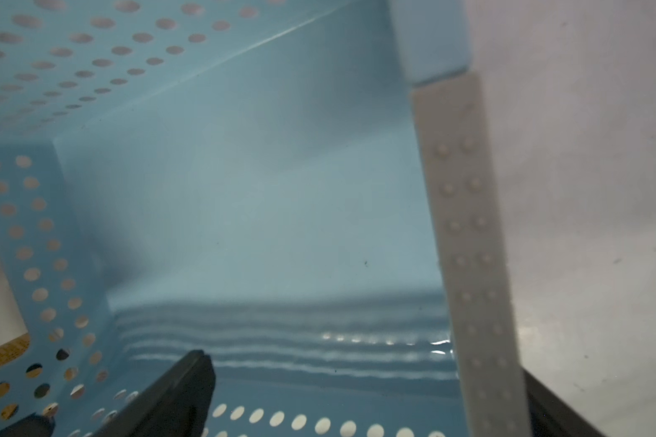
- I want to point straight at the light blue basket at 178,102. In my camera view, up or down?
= up
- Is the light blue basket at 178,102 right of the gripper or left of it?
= left
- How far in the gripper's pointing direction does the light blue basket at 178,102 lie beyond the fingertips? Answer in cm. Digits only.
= 11.0
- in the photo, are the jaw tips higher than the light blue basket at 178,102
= no
